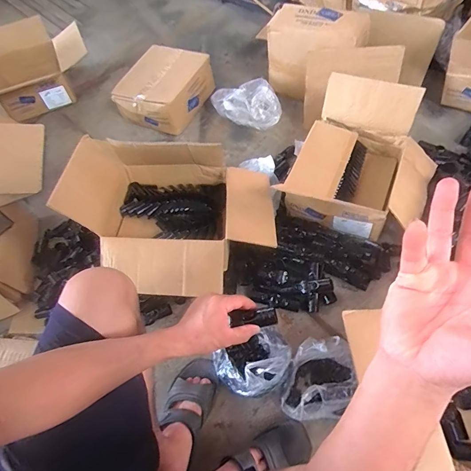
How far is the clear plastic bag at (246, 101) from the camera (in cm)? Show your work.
Edges: (211, 103), (280, 103)
Physical span ≈ 24.9 cm
Span in pixels = 280 − 211 = 69 px
Focal length ≈ 340 px
Depth = focal length × physical span ÷ span in pixels = 340 × 24.9 ÷ 69 = 122.7 cm
